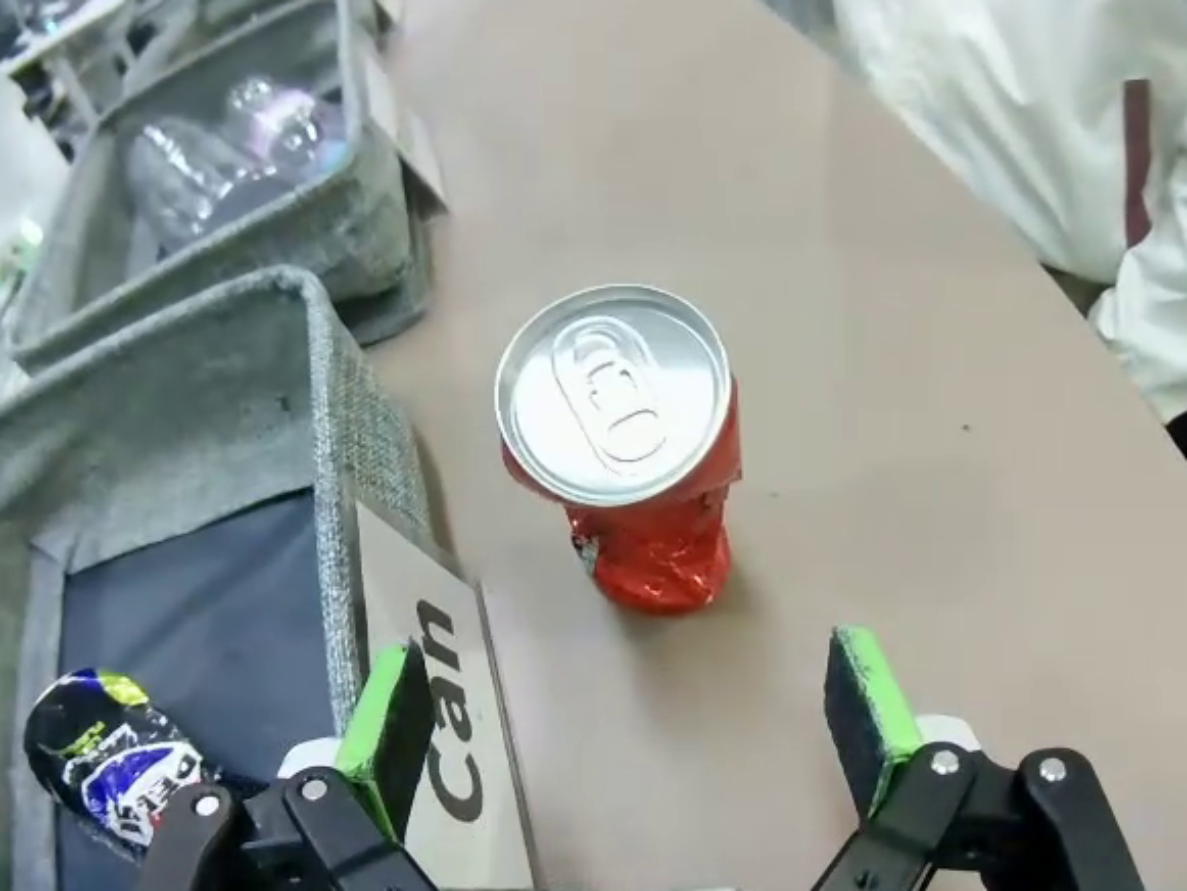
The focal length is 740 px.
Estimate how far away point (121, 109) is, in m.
0.43
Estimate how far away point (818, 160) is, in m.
0.39
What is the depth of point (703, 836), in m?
0.21
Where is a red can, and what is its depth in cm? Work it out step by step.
Position in the image: (615, 387)
Endpoints: (502, 457), (739, 444)
Size in the image = √((739 − 502)² + (457 − 444)²) = 237 px
Real size ≈ 5.1 cm
Depth = focal length × real size / size in the image = 740 × 5.1 / 237 = 15.9 cm
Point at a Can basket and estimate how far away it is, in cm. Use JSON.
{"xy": [240, 397], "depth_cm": 29.2}
